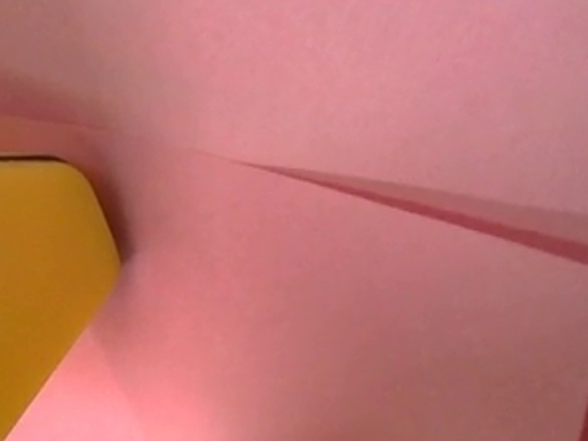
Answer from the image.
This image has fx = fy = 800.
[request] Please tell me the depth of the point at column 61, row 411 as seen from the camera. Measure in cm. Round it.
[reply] approximately 11 centimetres
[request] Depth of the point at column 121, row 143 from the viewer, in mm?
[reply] approximately 93 millimetres
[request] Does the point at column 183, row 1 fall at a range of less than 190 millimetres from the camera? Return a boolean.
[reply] true
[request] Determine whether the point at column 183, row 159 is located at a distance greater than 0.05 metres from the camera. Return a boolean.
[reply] true
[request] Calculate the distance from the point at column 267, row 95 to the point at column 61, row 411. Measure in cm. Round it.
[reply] approximately 6 centimetres
